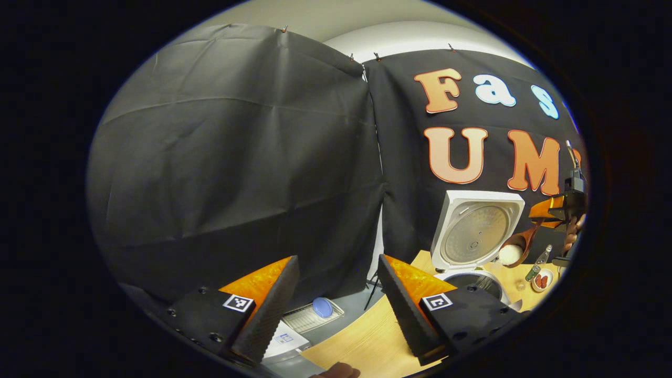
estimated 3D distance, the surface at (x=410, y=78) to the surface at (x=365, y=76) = 35.6cm
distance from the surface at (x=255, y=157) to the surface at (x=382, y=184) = 76.9cm
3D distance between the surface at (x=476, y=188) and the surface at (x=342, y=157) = 66.9cm
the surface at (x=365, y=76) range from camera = 93.3cm
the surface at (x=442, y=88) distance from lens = 59.5cm
